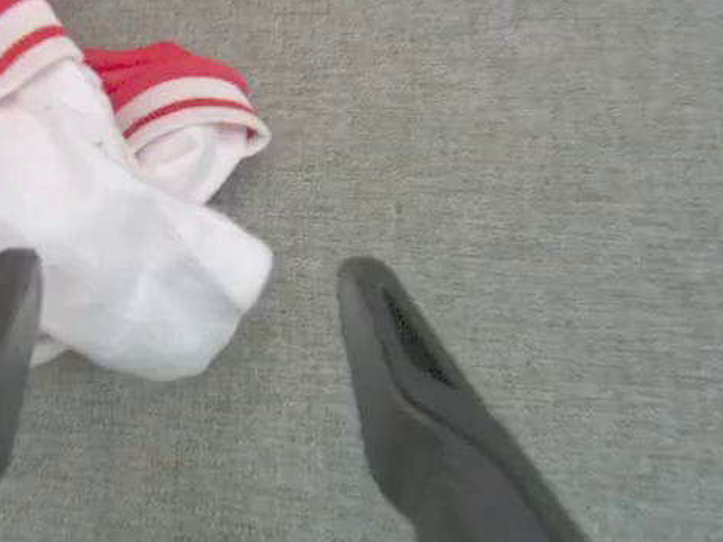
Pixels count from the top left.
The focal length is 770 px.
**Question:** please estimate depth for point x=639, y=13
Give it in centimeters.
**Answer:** 18.3

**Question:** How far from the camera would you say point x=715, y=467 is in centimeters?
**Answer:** 15.9

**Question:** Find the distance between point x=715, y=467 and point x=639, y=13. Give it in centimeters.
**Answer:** 9.4

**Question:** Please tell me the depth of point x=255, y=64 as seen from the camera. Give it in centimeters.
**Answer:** 17.4

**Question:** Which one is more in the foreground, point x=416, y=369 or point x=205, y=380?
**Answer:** point x=416, y=369

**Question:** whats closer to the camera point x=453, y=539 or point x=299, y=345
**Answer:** point x=453, y=539

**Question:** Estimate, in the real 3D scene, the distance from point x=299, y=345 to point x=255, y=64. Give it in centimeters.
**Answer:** 6.5

